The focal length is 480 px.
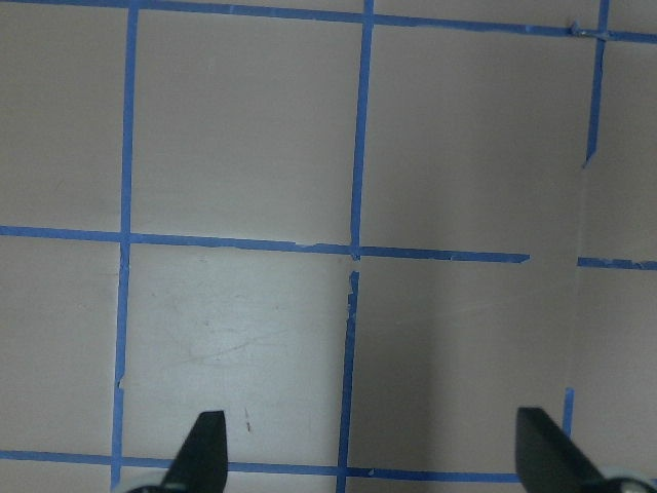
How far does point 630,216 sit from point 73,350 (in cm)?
59.6

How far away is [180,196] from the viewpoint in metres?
0.487

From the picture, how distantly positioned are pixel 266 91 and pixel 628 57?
366 millimetres

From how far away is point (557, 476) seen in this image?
4.54 inches

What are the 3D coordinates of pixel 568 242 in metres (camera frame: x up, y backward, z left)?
(0.004, -0.498, -0.240)

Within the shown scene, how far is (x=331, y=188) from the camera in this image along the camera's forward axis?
19.28 inches

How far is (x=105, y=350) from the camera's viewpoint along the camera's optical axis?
0.499 m

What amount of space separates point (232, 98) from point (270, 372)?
28.4 cm

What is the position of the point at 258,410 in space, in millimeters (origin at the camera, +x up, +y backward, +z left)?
(-173, -508, 83)

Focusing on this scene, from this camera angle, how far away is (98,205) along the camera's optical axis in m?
0.487

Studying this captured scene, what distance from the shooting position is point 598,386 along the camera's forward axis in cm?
51.3

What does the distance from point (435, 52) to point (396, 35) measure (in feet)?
0.140

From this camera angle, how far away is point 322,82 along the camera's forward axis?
0.479 m

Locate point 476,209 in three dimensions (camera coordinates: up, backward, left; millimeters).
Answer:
(39, -494, -144)

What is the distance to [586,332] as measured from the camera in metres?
0.507

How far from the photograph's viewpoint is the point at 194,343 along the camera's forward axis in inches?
19.72

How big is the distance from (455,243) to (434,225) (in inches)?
1.14

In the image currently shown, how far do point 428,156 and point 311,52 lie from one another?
0.511 ft
